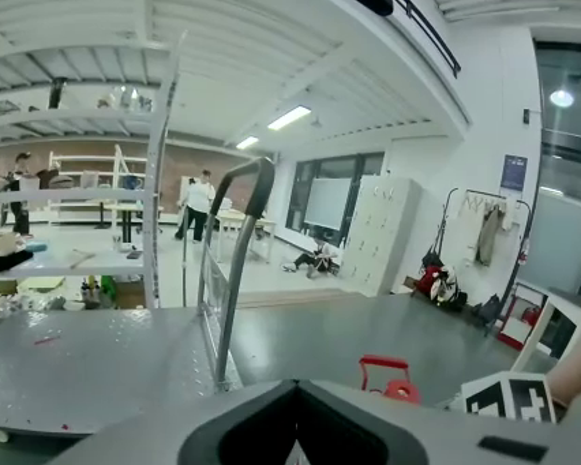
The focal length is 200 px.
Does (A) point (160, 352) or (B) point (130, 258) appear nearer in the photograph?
(A) point (160, 352)

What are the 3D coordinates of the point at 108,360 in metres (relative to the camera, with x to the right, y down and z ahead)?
(-0.637, 0.404, 0.479)

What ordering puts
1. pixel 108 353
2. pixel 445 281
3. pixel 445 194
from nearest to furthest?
pixel 108 353 < pixel 445 281 < pixel 445 194

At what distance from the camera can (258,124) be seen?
442.7 cm

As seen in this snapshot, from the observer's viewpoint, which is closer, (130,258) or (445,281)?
(130,258)

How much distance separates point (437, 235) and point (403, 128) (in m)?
1.83

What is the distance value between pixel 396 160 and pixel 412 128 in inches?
22.64

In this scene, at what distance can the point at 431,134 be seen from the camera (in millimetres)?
2714

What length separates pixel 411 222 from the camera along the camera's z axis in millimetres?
2881

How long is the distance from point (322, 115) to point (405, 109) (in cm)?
144.9

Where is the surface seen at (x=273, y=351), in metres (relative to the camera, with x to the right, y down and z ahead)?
(-0.087, 0.585, 0.908)

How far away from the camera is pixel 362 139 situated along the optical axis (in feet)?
12.74

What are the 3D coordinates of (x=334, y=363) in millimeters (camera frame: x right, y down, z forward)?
(224, 640, 872)

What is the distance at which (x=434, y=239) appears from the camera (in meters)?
2.62

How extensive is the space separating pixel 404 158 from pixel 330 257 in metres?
2.10

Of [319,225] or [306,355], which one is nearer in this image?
[306,355]

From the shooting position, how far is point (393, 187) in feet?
9.36

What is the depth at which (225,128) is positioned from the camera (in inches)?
192.23

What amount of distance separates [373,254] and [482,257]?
4.872 feet

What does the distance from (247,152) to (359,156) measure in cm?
321.7

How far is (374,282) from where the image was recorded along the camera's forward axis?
9.509 ft

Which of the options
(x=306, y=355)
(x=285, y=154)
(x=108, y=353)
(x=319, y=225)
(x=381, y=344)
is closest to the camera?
(x=108, y=353)

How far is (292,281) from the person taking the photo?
2979mm
